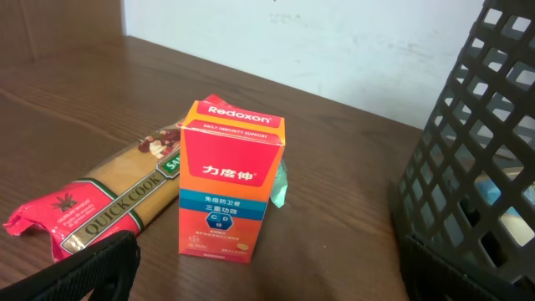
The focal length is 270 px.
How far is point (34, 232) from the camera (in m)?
0.24
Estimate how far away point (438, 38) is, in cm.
49.4
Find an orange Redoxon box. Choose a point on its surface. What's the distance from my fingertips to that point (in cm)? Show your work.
Where the fingertips would meet: at (266, 247), depth: about 9.5 cm
Orange Redoxon box: at (232, 142), depth: about 17.7 cm
Forward = object depth - fingertip depth = 17.7 - 9.5 = 8.2 cm
Right of the fingertips: about -2.3 cm
Down from the fingertips: about -3.9 cm
Straight-line distance = sqrt(forward^2 + right^2 + down^2) = sqrt(8.2^2 + (-2.3)^2 + (-3.9)^2) = 9.4 cm
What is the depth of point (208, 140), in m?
0.18
